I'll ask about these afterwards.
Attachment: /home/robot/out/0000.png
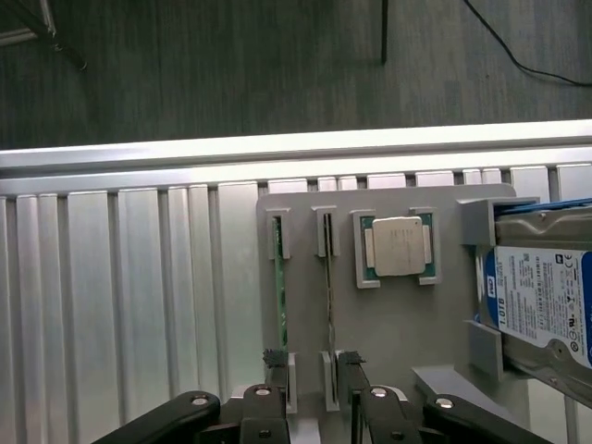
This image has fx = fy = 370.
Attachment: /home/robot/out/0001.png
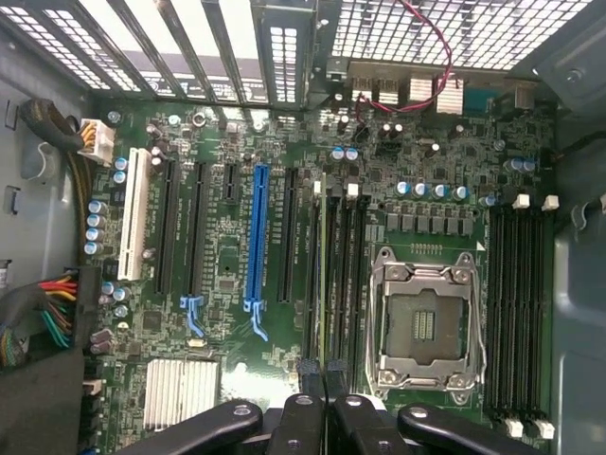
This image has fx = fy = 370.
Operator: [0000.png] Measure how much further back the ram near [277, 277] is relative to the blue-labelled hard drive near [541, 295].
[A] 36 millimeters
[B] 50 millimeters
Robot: B
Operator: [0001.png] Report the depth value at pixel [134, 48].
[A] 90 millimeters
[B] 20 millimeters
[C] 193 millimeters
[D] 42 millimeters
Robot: C
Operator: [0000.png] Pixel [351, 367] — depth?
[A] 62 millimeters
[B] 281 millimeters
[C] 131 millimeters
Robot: C
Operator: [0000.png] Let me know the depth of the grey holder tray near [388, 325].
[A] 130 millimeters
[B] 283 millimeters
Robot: B
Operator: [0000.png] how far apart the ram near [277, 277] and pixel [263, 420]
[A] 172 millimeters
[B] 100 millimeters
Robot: A
